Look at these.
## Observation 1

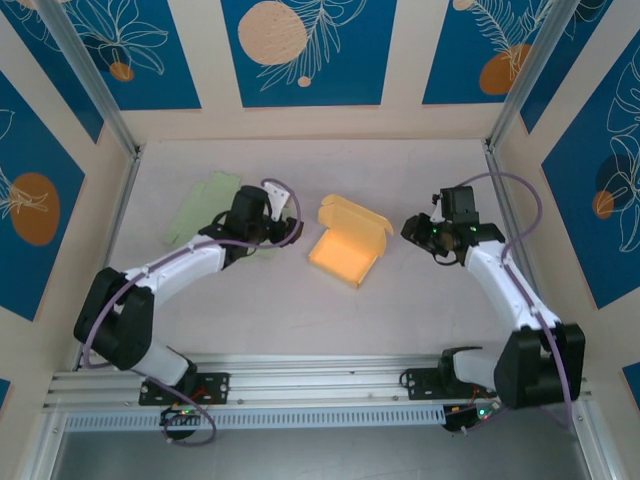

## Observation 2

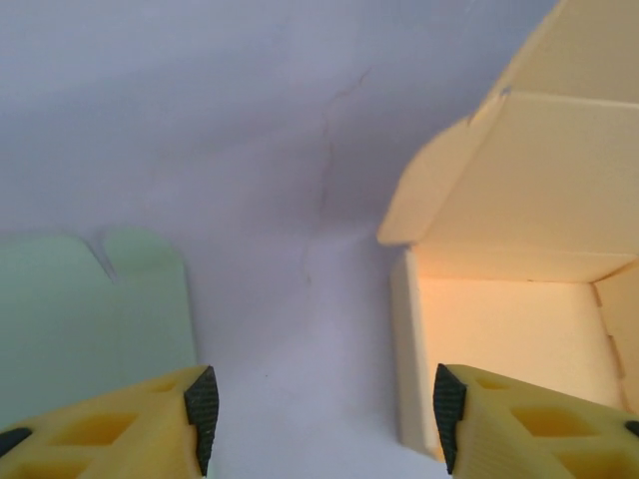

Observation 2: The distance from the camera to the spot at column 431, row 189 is 17.0 cm.
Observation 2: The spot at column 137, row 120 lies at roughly 28.2 cm from the camera.
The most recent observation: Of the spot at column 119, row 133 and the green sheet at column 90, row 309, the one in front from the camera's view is the green sheet at column 90, row 309.
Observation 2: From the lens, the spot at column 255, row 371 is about 22.0 cm away.
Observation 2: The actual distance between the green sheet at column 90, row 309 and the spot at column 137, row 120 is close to 14.0 cm.
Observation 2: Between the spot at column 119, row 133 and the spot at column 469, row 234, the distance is 24.3 cm.
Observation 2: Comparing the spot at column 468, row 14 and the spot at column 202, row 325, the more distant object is the spot at column 468, row 14.
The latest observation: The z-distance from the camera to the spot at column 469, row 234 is 21.0 cm.
